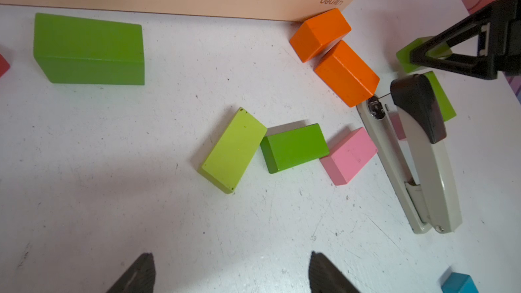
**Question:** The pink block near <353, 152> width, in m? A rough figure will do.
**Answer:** about 0.03 m

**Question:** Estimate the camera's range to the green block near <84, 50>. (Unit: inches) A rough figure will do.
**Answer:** about 5 in

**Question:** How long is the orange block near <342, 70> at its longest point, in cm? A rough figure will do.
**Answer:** about 6 cm

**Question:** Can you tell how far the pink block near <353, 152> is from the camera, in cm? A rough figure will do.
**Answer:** about 21 cm

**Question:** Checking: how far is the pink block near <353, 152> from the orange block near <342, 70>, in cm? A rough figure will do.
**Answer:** about 8 cm

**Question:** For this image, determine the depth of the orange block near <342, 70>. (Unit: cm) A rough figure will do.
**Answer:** about 23 cm

